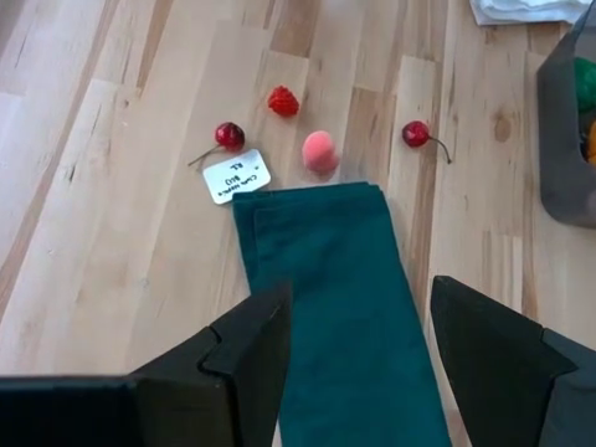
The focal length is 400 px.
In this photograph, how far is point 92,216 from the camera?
0.325 meters

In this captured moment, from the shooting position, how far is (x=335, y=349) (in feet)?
0.996

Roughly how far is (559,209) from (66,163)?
16.72 inches

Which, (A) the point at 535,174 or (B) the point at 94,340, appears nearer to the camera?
(B) the point at 94,340

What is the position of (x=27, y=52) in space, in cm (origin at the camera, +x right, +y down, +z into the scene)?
(-22.7, -14.4, 35.8)

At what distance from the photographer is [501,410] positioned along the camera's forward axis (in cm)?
6.9

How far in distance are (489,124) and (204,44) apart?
0.926 ft

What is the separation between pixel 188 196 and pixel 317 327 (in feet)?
0.484

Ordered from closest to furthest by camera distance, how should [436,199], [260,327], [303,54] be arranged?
[260,327], [436,199], [303,54]

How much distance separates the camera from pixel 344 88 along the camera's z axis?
0.378 metres

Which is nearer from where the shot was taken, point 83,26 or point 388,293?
point 388,293

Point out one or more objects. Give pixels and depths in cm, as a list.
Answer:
- small white label (237, 176): 34.1 cm
- red strawberry (283, 101): 34.9 cm

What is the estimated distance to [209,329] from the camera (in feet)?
0.244

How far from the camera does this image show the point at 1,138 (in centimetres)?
33.6

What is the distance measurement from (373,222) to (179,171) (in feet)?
0.543

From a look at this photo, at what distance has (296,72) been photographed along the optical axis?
1.238 ft

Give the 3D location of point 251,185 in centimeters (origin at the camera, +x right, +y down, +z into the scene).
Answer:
(-3.8, -3.1, 33.8)

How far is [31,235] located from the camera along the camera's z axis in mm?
318
